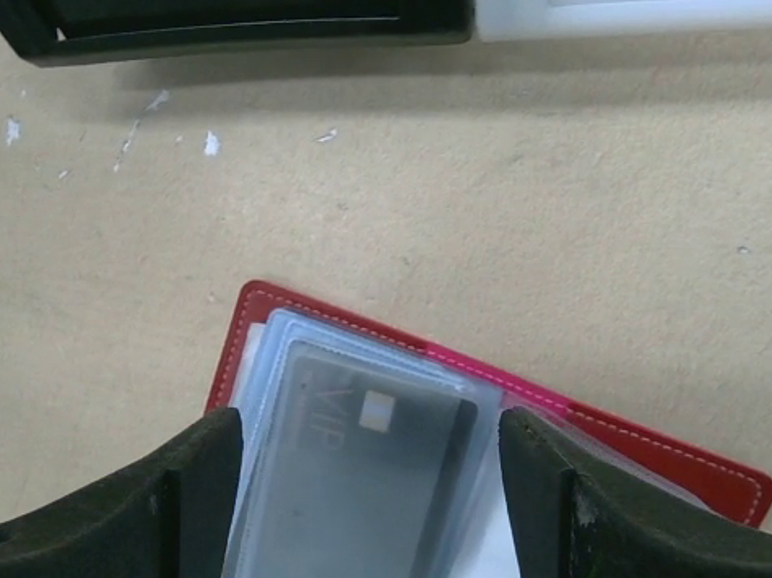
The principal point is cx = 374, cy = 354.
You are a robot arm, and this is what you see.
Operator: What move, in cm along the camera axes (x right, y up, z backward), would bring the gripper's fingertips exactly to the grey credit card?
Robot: (-0.1, -1.0, -3.5)
